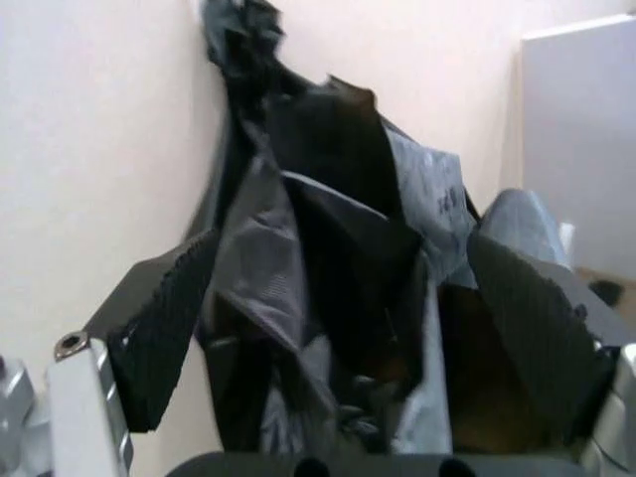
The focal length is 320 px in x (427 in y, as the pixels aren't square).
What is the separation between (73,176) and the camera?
250mm

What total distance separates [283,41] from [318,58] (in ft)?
0.157

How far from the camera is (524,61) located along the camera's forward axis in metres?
0.683

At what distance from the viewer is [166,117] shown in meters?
0.285

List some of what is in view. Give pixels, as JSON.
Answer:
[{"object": "crumpled bag", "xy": [328, 288]}]

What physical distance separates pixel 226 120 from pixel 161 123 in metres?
0.058

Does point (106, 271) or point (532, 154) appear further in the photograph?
point (532, 154)

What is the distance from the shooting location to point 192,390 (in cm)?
34.2

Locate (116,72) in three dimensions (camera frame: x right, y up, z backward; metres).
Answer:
(-0.166, 0.104, -0.257)

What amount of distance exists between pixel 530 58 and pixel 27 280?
2.811 feet

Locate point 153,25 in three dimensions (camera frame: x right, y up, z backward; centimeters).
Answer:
(-14.1, 13.8, -26.8)

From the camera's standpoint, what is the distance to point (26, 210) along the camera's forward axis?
236 mm

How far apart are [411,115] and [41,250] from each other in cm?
46.1

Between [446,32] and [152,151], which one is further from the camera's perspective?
[446,32]

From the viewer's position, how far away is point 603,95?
60.5 centimetres

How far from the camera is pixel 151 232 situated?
292 millimetres

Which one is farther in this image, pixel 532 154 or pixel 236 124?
pixel 532 154

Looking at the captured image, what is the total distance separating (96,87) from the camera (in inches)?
9.88
